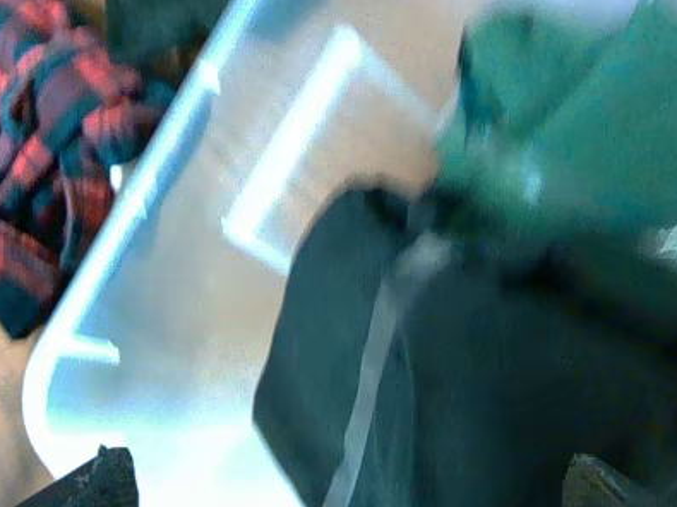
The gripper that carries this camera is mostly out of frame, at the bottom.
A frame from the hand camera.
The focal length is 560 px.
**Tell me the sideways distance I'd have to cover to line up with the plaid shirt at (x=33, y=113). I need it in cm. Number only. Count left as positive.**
20.5

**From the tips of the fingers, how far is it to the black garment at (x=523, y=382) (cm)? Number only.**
6.8

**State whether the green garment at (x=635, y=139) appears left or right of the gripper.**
right

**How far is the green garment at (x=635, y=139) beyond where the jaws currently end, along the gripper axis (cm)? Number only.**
12.2

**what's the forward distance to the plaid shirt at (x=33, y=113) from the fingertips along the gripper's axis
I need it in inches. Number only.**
11.7

